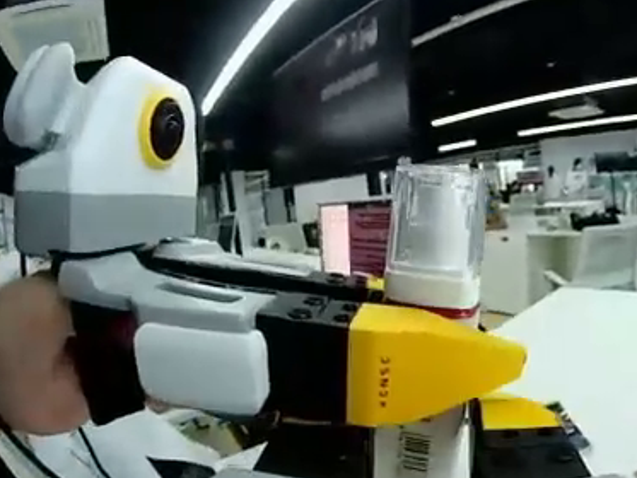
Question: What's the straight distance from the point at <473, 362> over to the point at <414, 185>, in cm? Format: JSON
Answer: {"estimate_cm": 5.0}

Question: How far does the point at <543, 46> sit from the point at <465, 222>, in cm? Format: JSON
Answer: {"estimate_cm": 446.6}

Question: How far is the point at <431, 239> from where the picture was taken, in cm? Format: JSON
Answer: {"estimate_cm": 9.5}

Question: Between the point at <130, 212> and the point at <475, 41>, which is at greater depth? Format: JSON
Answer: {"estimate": "point at <475, 41>"}

